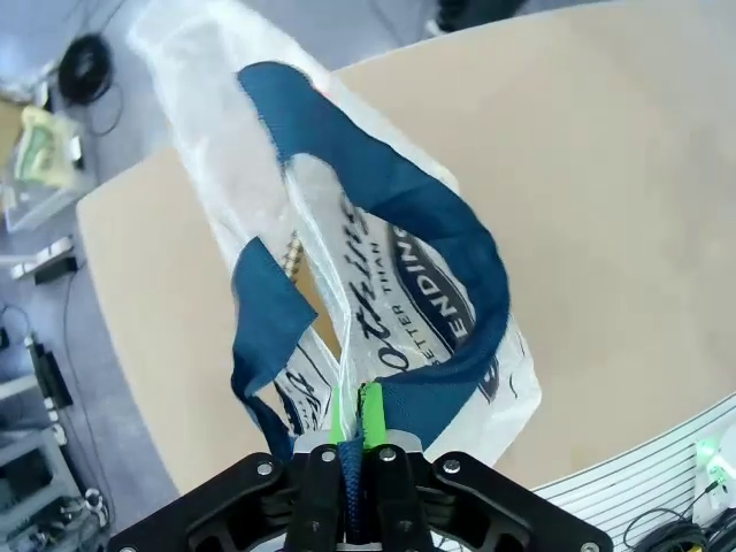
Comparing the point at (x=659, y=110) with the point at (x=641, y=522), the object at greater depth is the point at (x=641, y=522).
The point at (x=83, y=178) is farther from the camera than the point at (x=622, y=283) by 0.95m.
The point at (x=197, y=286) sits 0.52m from the camera.
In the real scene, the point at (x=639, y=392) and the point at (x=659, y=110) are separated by 0.37m, point to point.
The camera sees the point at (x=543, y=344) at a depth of 0.46m.
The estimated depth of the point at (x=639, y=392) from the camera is 0.45m.
